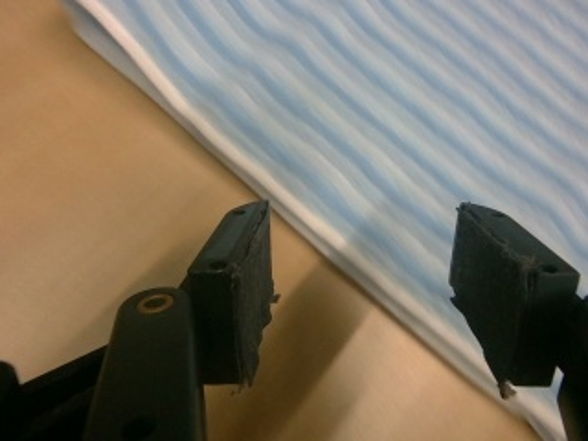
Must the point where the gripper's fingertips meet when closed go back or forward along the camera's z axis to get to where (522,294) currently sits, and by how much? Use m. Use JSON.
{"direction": "back", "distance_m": 0.042}

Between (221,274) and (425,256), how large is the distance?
0.309 ft

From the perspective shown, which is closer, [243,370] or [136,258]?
[243,370]

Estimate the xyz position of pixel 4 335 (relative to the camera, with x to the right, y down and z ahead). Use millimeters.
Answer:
(-82, 33, 120)

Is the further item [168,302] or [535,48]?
[535,48]

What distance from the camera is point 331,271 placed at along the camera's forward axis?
0.459ft

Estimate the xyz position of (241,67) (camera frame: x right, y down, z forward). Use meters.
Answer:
(-0.021, -0.061, 0.162)

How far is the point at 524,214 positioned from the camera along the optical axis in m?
0.158

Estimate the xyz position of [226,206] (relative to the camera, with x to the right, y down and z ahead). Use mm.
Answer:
(-23, -5, 142)

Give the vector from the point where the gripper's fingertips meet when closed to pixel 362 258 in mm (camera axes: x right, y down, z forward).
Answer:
(5, 6, 28)

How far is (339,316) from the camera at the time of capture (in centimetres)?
13.5

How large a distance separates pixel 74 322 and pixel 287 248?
0.223 feet

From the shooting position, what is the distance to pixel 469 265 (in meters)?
0.091

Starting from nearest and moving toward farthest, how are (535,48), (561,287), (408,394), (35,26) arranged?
(561,287), (408,394), (35,26), (535,48)

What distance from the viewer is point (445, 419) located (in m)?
0.129

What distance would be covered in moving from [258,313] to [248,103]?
0.095m

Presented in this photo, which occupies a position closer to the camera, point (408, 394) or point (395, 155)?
point (408, 394)

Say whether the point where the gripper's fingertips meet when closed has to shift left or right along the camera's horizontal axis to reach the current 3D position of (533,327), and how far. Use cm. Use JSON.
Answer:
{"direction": "right", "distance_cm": 2.6}

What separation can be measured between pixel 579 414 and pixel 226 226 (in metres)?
0.076

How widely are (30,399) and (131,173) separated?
0.090 metres

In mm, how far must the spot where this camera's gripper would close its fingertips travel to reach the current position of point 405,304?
38

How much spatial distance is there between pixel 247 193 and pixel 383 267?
0.181 feet

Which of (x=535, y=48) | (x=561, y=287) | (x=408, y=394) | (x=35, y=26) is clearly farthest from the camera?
(x=535, y=48)

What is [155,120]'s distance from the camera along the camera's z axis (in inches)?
5.87

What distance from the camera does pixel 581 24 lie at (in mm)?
204

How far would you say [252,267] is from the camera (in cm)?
8.3

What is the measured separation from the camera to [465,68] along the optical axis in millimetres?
179
